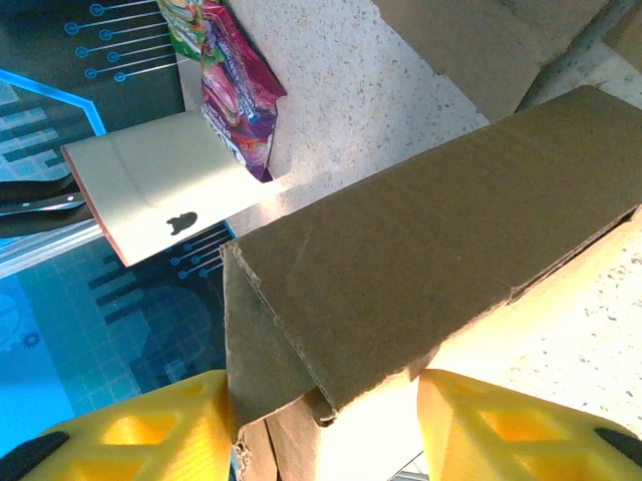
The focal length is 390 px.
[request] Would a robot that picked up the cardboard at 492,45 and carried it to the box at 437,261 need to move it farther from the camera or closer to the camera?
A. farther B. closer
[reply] B.
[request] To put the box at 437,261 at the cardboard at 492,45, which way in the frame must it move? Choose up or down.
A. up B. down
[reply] A.
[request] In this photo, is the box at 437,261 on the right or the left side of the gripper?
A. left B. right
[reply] B.
